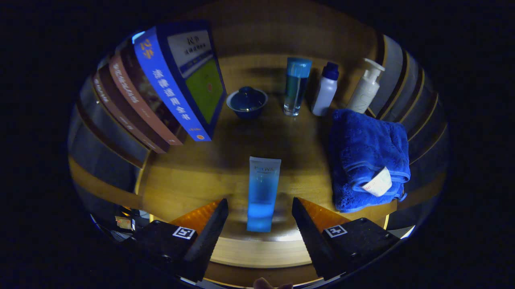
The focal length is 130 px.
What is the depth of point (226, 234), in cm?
14.7
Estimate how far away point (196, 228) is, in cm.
7.4
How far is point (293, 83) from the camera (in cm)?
17.8
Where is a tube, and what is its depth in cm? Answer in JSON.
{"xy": [262, 192], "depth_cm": 14.8}
